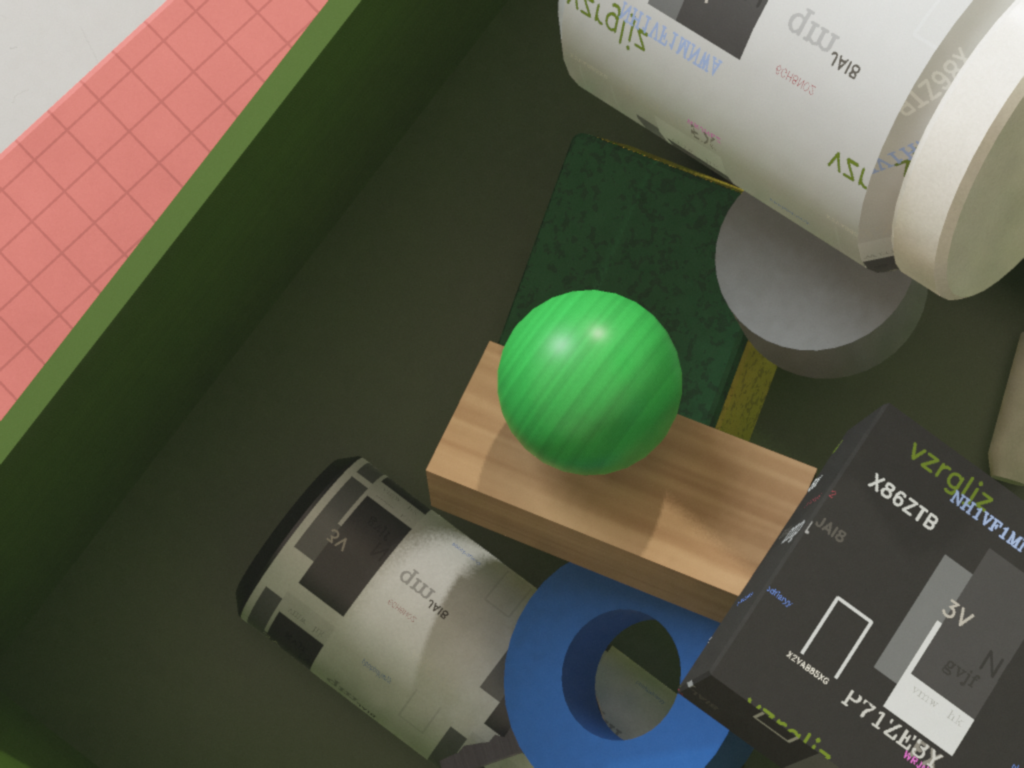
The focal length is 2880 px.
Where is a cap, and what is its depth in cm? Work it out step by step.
Pixel: (810, 296)
Opposite edges: (716, 255), (898, 347)
Size in the image = sqrt((898 - 716)^2 + (347 - 255)^2) = 204 px
Actual size ≈ 5.0 cm
Distance = focal length * actual size / size in the image = 2880 * 5.0 / 204 = 70.6 cm
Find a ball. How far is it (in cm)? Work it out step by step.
Pixel: (589, 382)
Opposite edges: (497, 382), (681, 382)
Size in the image = 681 - 497 = 184 px
Actual size ≈ 4.2 cm
Distance = focal length * actual size / size in the image = 2880 * 4.2 / 184 = 65.7 cm
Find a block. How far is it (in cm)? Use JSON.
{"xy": [631, 516], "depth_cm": 67.7}
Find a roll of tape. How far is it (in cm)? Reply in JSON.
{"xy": [567, 671], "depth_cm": 71.0}
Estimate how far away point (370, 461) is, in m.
0.79
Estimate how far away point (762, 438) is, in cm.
79.5
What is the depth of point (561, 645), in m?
0.71
